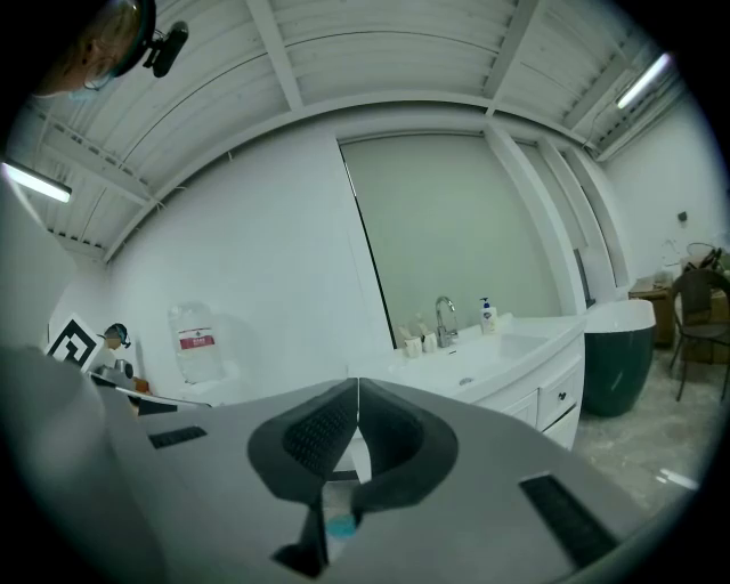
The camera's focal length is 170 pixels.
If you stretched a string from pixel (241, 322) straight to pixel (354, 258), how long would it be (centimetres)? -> 79 cm
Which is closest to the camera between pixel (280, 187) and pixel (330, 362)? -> pixel (330, 362)
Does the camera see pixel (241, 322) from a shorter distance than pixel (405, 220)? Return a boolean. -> true
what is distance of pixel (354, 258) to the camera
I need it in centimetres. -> 94 cm
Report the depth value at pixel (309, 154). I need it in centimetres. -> 107 cm
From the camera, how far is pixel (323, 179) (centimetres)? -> 102 cm
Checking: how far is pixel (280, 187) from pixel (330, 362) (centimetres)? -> 120 cm
